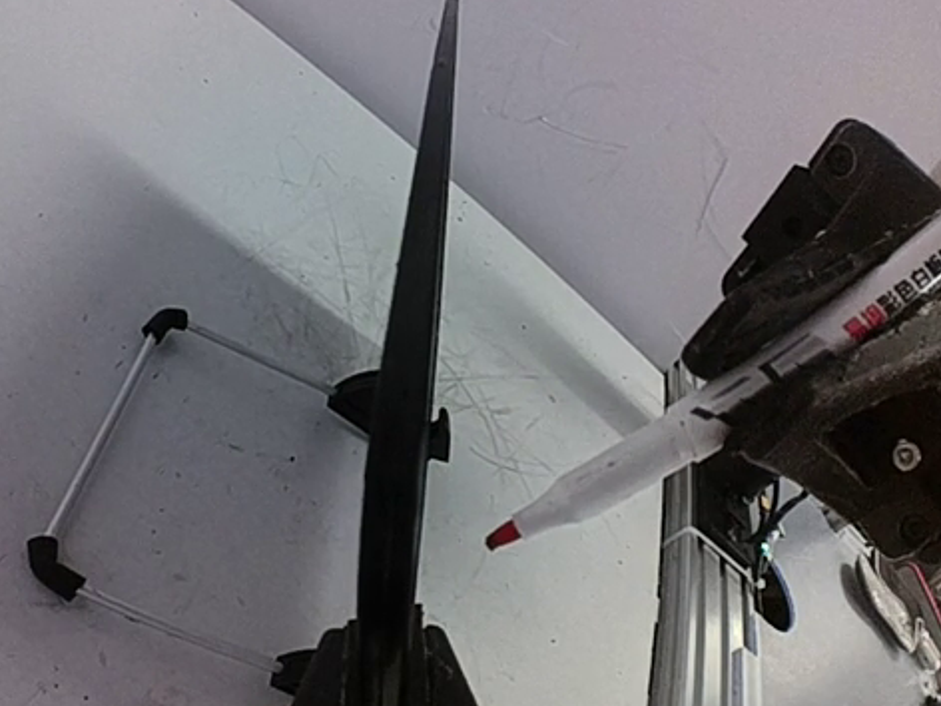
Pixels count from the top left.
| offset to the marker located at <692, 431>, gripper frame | 4.4 centimetres to the right, 3.1 centimetres up, 1.3 centimetres forward |
